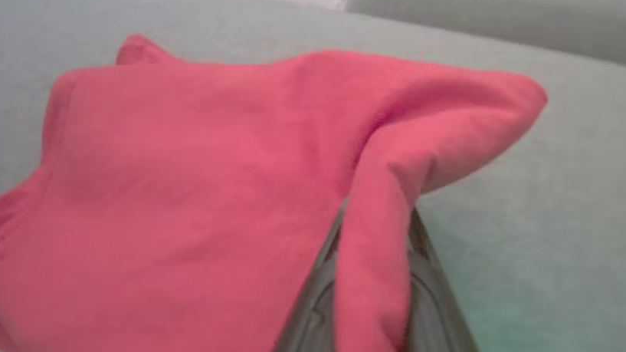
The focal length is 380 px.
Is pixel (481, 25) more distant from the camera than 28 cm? Yes
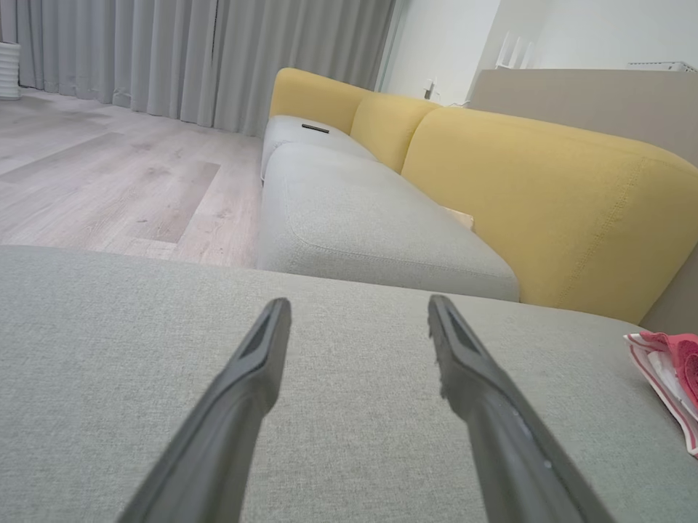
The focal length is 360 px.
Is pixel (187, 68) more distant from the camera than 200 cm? Yes
